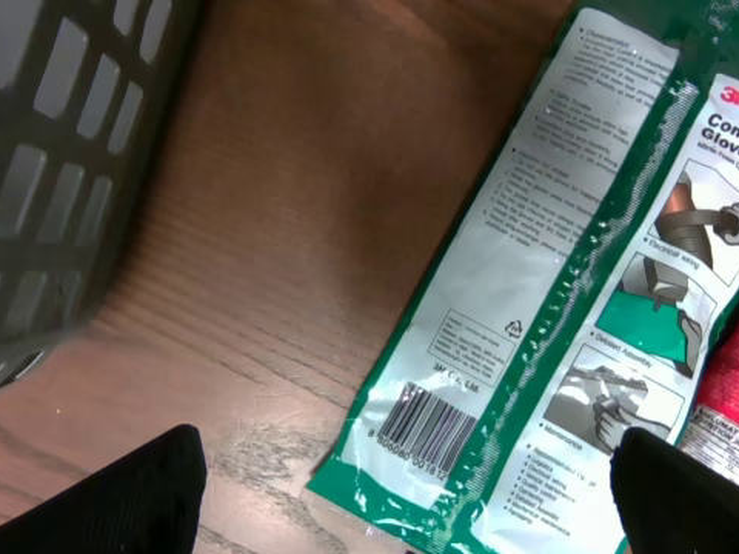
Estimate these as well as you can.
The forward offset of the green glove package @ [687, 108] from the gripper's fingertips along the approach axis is 16.4 cm.
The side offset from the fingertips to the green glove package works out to 12.9 cm to the right.
